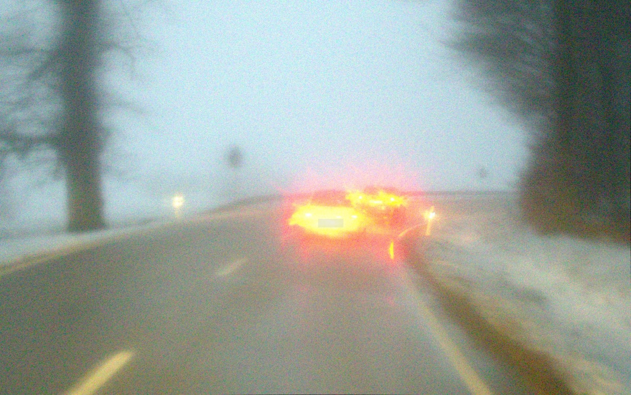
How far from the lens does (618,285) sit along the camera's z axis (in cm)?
1740

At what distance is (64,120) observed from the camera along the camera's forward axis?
37466 millimetres

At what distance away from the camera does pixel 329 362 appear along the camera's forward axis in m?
9.73

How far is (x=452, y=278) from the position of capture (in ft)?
62.3

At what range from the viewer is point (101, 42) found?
37.7m

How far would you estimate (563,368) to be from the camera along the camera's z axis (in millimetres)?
9515

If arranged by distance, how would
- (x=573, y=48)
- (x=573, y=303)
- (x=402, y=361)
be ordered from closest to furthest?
(x=402, y=361), (x=573, y=303), (x=573, y=48)

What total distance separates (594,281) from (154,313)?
8751 millimetres

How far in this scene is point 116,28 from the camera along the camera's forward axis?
38.0 meters

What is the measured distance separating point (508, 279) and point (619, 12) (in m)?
7.08

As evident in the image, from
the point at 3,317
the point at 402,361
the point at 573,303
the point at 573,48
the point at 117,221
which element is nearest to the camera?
the point at 402,361

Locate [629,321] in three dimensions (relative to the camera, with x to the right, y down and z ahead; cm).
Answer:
(410, 165, 1460)

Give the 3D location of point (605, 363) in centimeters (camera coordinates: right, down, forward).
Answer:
(279, 161, 1072)

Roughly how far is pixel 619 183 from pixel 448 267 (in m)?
17.5

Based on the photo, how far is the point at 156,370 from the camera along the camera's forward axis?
912cm

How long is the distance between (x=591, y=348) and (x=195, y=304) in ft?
15.8

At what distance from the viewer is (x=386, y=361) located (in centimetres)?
1004

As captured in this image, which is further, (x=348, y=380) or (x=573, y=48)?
(x=573, y=48)

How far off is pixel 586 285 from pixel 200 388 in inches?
449

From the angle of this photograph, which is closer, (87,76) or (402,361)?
(402,361)

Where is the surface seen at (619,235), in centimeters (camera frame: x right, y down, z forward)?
(670, 91, 2464)

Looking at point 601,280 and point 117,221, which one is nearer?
point 601,280

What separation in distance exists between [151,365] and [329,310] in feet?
16.2
